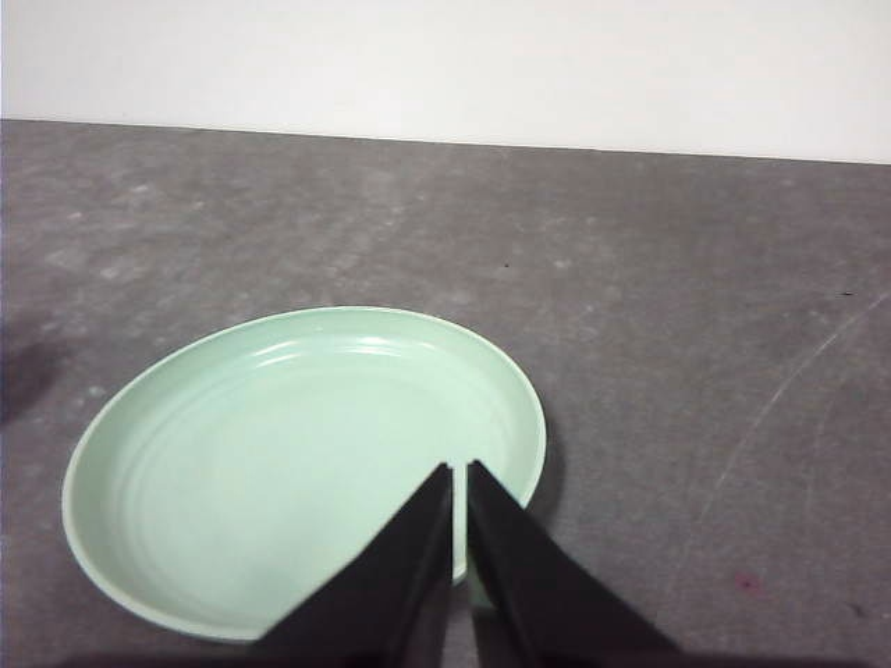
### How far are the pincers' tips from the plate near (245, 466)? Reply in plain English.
Looks like 0.194 m.

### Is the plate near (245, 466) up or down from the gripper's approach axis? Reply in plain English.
It's down.

